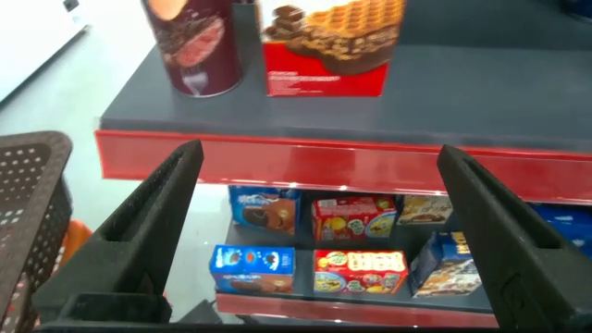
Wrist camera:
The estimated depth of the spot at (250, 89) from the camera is 26cm.
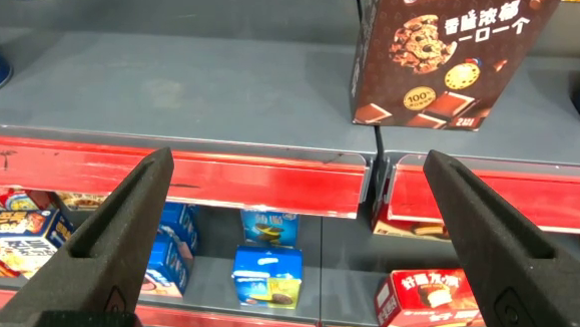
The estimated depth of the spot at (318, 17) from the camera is 35cm.
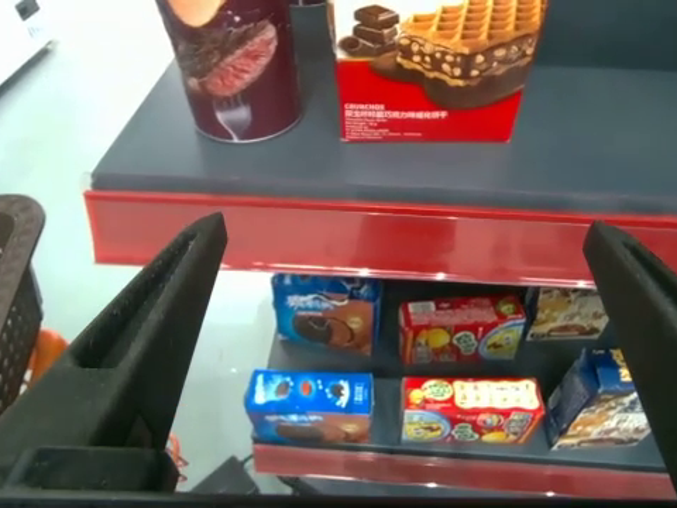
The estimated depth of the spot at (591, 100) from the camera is 28cm.
